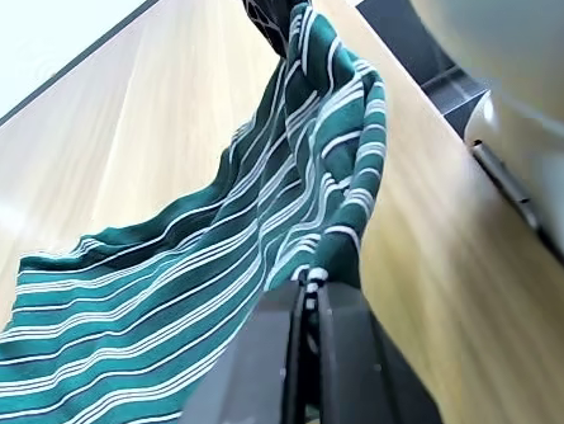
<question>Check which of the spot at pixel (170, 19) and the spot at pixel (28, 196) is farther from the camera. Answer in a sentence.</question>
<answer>That would be the spot at pixel (170, 19).</answer>
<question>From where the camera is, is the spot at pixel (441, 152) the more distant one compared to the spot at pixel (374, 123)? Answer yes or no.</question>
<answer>yes</answer>
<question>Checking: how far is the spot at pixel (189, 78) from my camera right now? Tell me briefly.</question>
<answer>47.3 centimetres or so.</answer>
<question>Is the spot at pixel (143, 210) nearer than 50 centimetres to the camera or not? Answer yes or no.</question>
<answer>yes</answer>
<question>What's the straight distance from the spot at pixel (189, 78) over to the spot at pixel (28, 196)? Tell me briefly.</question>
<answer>Close to 25.5 centimetres.</answer>
